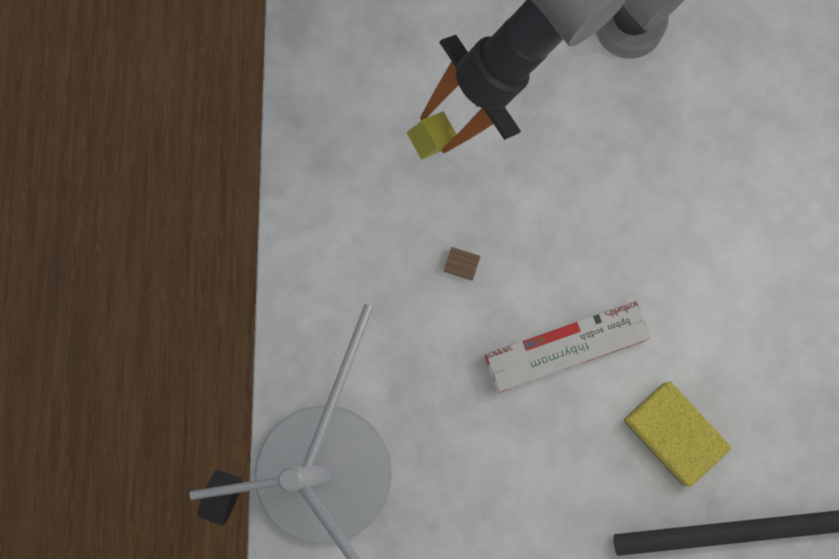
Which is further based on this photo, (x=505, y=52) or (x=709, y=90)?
(x=709, y=90)

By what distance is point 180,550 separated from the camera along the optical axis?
218.1cm

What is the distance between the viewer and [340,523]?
1.298 meters

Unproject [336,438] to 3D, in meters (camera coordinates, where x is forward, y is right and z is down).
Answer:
(1.313, -0.097, 0.186)

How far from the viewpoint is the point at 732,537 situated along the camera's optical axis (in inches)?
50.49

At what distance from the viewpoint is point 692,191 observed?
4.498ft

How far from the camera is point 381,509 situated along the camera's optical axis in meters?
1.302

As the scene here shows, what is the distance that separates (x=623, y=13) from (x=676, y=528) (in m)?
0.603

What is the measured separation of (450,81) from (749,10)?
1.588 ft

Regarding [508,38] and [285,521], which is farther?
[285,521]

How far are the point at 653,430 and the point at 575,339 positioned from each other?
0.448 ft

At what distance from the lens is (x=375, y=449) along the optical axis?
131.1 centimetres

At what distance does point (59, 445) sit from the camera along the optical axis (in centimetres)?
221.4

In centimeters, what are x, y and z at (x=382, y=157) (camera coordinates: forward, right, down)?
(138.0, -4.6, -14.9)

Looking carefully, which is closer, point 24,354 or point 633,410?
point 633,410

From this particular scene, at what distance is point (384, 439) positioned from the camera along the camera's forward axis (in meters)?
1.326

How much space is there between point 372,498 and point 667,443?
1.131ft
